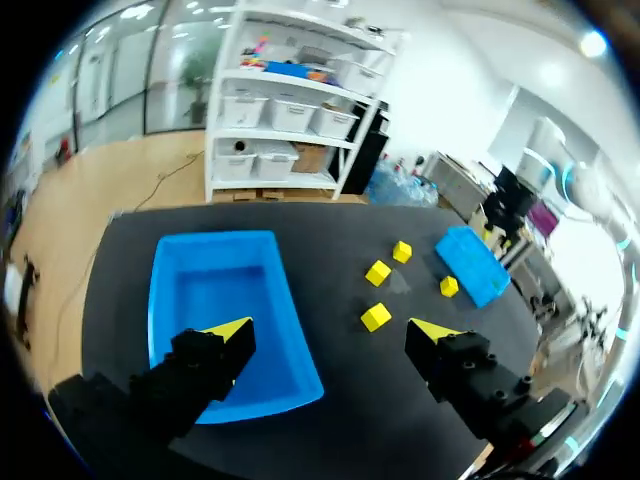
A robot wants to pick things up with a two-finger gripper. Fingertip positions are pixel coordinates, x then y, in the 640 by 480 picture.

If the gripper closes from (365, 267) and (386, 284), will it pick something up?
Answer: Yes

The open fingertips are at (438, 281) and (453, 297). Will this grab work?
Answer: Yes

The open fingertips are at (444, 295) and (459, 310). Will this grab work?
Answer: No

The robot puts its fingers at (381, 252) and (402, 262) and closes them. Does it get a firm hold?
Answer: No

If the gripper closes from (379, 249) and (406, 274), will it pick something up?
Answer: No

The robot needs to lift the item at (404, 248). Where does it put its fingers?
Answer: [[390, 249], [409, 259]]

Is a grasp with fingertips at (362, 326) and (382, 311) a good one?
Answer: Yes

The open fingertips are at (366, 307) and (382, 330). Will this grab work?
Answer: Yes

